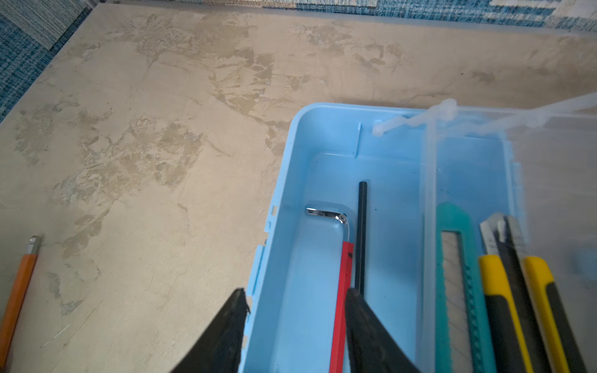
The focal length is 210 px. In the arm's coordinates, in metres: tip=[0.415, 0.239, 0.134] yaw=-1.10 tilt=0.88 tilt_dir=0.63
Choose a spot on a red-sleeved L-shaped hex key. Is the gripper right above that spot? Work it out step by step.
Red-sleeved L-shaped hex key: pixel (344, 274)
Spot straight below the gripper: (315, 291)
Offset right in the picture ≈ 0.028 m
Offset up in the picture ≈ 0.013 m
Picture right, in the arm's axes = (cos(yaw), sin(yaw)) = (cos(-1.10), sin(-1.10)) = (0.454, -0.891)
Picture up, in the arm's axes = (-sin(yaw), cos(yaw)) = (0.891, 0.454)
Move = offset right × picture right + offset up × picture up = 0.028 × (0.454, -0.891) + 0.013 × (0.891, 0.454) = (0.024, -0.019) m
Target = tip + move = (0.415, 0.239) + (0.024, -0.019) = (0.439, 0.220) m
Length of the move = √(0.024² + (-0.019)²) = 0.031 m
Lined up (within 0.02 m)? 0.031 ≥ 0.02, so no
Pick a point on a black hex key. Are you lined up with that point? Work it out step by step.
Black hex key: pixel (361, 232)
Spot straight below the gripper: (315, 291)
Offset right in the picture ≈ 0.048 m
Offset up in the picture ≈ 0.048 m
Picture right, in the arm's axes = (cos(yaw), sin(yaw)) = (cos(-1.10), sin(-1.10)) = (0.454, -0.891)
Picture up, in the arm's axes = (-sin(yaw), cos(yaw)) = (0.891, 0.454)
Move = offset right × picture right + offset up × picture up = 0.048 × (0.454, -0.891) + 0.048 × (0.891, 0.454) = (0.065, -0.021) m
Target = tip + move = (0.415, 0.239) + (0.065, -0.021) = (0.480, 0.218) m
Length of the move = √(0.065² + (-0.021)²) = 0.068 m
Lined up (within 0.02 m)? 0.068 ≥ 0.02, so no
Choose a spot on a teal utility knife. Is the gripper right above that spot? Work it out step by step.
Teal utility knife: pixel (455, 274)
Spot straight below the gripper: (315, 291)
Offset right in the picture ≈ 0.084 m
Offset up in the picture ≈ 0.011 m
Picture right, in the arm's axes = (cos(yaw), sin(yaw)) = (cos(-1.10), sin(-1.10)) = (0.454, -0.891)
Picture up, in the arm's axes = (-sin(yaw), cos(yaw)) = (0.891, 0.454)
Move = offset right × picture right + offset up × picture up = 0.084 × (0.454, -0.891) + 0.011 × (0.891, 0.454) = (0.048, -0.070) m
Target = tip + move = (0.415, 0.239) + (0.048, -0.070) = (0.463, 0.169) m
Length of the move = √(0.048² + (-0.070)²) = 0.085 m
Lined up (within 0.02 m)? 0.085 ≥ 0.02, so no
